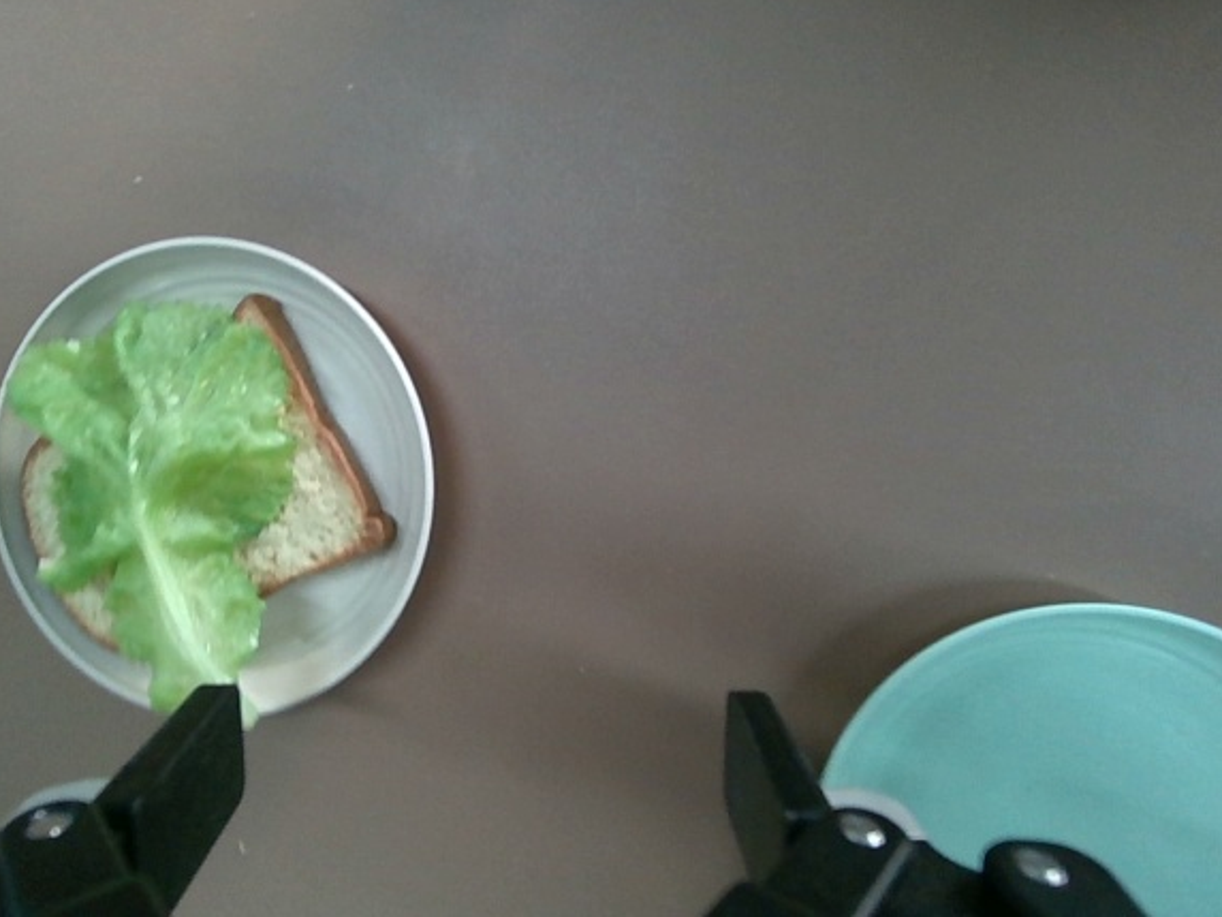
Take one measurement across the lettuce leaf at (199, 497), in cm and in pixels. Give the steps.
Real size ≈ 9.0 cm
Endpoints: (60, 524), (291, 481)
Size in the image = √((291 − 60)² + (524 − 481)²) = 235 px
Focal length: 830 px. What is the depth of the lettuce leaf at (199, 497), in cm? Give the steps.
Depth = focal length × real size ÷ size in the image = 830 × 9.0 ÷ 235 = 31.8 cm
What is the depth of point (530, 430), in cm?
34.3
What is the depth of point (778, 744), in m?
0.13
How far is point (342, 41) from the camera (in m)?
0.35
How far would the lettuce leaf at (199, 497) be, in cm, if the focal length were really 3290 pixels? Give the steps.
Depth = focal length × real size ÷ size in the image = 3290 × 9.0 ÷ 235 = 126.0 cm
